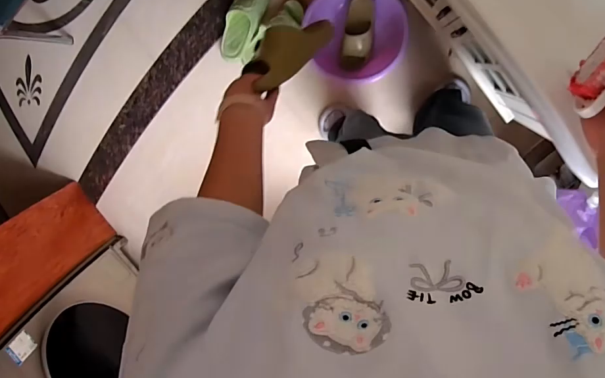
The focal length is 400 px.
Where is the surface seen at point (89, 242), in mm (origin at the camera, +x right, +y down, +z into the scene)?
(-877, 200, 1454)

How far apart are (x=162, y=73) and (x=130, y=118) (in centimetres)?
23.7

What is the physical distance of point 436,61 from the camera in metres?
1.161

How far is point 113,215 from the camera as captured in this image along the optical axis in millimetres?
1670

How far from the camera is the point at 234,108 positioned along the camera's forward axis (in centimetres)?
49.6

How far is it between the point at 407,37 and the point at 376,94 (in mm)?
202

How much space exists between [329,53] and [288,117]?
31.5cm

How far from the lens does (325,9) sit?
109.5 cm

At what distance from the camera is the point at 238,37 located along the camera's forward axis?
4.111ft

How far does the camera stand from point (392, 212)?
29.0 centimetres

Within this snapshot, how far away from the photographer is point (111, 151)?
61.72 inches

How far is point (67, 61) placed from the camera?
57.65 inches

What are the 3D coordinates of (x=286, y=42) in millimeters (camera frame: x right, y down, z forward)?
(-34, -222, 594)

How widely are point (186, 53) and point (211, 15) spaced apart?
0.162 metres

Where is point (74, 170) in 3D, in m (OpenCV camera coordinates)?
(-1.053, -0.085, 1.613)

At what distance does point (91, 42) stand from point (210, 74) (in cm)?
59.5

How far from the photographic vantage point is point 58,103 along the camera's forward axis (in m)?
1.518
